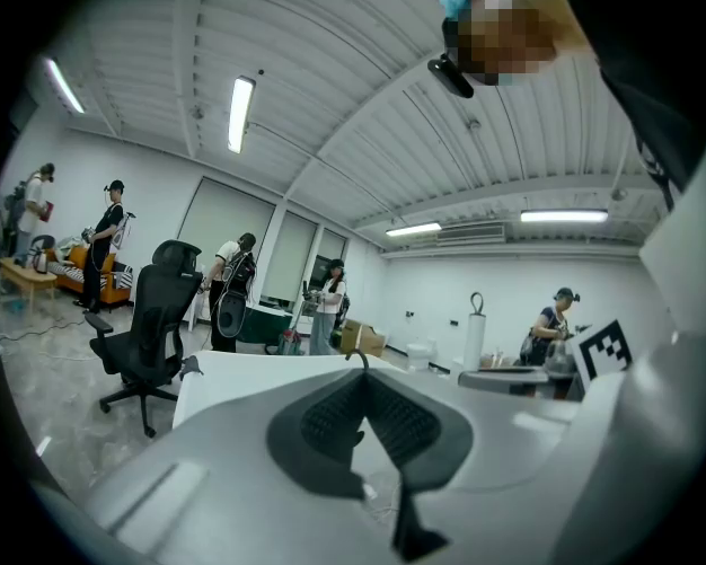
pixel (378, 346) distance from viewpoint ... 124.5 inches
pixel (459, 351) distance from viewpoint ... 113.9 inches
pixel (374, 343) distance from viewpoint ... 122.9 inches
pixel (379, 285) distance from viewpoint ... 189.7 inches
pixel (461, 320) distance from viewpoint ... 119.1 inches
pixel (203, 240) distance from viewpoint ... 95.7 inches
